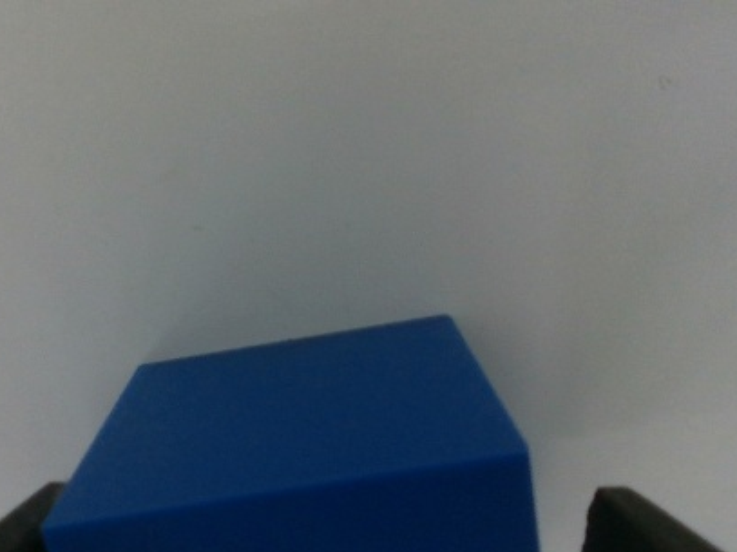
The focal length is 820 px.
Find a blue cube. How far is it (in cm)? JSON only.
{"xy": [292, 513], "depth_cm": 9.1}
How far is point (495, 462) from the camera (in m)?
0.094
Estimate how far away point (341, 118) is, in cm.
13.1
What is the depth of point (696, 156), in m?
0.131
